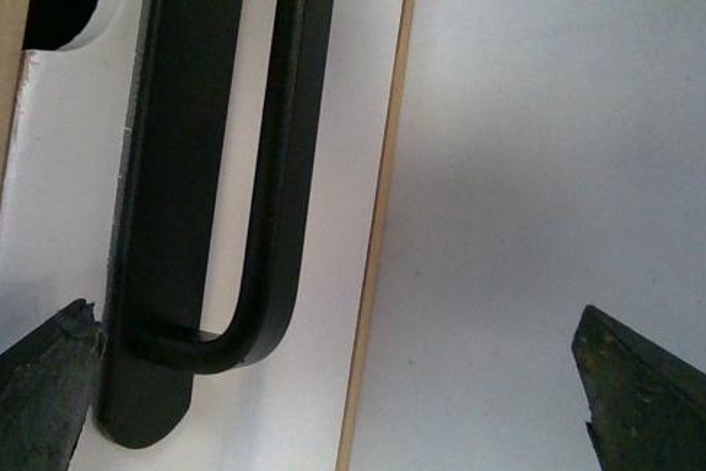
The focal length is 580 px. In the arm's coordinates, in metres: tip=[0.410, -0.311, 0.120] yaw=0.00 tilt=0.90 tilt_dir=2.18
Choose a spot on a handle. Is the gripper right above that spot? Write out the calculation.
Handle: at (281, 121)
Spot straight below the gripper: (529, 321)
Offset right in the picture ≈ -0.011 m
Offset up in the picture ≈ 0.038 m
Picture right, in the arm's axes = (cos(yaw), sin(yaw)) = (cos(0.00), sin(0.00)) = (1.000, 0.000)
Picture up, in the arm's axes = (-sin(yaw), cos(yaw)) = (0.000, 1.000)
Move = offset right × picture right + offset up × picture up = -0.011 × (1.000, 0.000) + 0.038 × (0.000, 1.000) = (-0.011, 0.038) m
Target = tip + move = (0.410, -0.311) + (-0.011, 0.038) = (0.399, -0.273) m
Distance to move = √((-0.011)² + 0.038²) = 0.040 m
Lined up (within 0.02 m)? 0.040 ≥ 0.02, so no
